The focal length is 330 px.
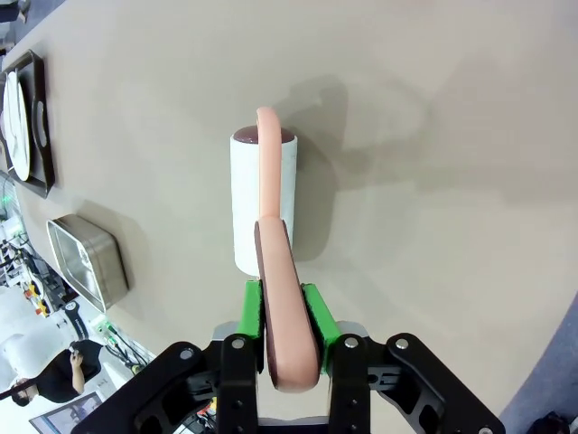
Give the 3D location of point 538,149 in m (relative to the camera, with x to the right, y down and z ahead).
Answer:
(0.152, -0.045, 0.156)

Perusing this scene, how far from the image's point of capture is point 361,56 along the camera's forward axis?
0.19 metres

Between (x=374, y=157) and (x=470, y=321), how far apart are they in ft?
0.47

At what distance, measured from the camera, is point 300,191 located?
9.93 inches

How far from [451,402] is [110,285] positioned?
46.7cm

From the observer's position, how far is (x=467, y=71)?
16.2 centimetres

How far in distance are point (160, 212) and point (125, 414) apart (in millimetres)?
307

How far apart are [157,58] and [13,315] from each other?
129.61 inches

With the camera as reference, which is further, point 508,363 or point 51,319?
point 51,319

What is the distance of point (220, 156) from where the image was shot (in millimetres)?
280

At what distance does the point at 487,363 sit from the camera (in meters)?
0.22

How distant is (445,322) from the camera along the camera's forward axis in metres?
0.23

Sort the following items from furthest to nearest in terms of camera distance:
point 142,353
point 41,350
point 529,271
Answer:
point 142,353, point 41,350, point 529,271

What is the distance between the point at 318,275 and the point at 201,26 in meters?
0.24

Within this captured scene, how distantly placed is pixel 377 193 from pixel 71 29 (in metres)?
0.47

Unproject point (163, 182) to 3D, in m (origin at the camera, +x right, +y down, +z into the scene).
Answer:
(-0.135, -0.044, 0.332)

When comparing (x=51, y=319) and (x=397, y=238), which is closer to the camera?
(x=397, y=238)

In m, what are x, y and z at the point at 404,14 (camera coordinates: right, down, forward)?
(0.071, -0.130, 0.167)

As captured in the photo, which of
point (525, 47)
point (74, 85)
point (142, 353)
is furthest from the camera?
point (142, 353)

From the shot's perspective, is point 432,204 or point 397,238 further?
point 397,238

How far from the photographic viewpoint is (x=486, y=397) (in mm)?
229

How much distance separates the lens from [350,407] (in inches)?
3.14

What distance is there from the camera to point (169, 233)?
35.9cm
